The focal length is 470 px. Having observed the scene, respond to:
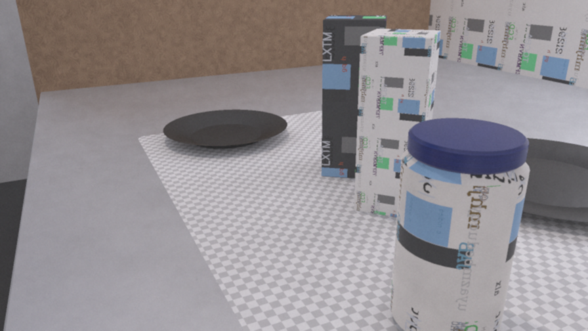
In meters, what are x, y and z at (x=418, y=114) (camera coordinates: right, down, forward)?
(0.123, -0.050, 0.469)

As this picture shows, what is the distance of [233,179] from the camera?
0.62 metres

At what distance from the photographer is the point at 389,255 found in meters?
0.45

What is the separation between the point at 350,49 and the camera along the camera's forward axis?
0.56 meters

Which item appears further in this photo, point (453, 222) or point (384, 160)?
point (384, 160)

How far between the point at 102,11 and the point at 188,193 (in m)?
0.74

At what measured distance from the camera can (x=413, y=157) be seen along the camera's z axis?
0.31 meters

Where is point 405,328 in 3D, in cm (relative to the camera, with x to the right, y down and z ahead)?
(8.1, 11.8, 34.4)

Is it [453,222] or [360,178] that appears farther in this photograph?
[360,178]

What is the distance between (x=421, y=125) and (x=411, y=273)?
0.336 ft

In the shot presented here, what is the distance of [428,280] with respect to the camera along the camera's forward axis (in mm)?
316

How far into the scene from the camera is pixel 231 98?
40.71 inches

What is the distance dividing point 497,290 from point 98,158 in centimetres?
58.2

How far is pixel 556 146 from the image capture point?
68.6cm

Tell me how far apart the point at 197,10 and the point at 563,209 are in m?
0.98

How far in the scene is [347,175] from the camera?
0.62 metres

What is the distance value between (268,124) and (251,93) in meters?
0.28

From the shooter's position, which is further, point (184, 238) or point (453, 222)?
point (184, 238)

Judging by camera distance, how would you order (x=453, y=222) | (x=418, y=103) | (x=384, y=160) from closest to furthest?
(x=453, y=222), (x=418, y=103), (x=384, y=160)

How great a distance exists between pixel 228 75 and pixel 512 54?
754 millimetres

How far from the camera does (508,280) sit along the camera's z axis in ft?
1.06

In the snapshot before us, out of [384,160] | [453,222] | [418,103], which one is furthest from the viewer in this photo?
[384,160]

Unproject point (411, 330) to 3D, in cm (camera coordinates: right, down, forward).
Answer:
(8.4, 11.8, 33.9)
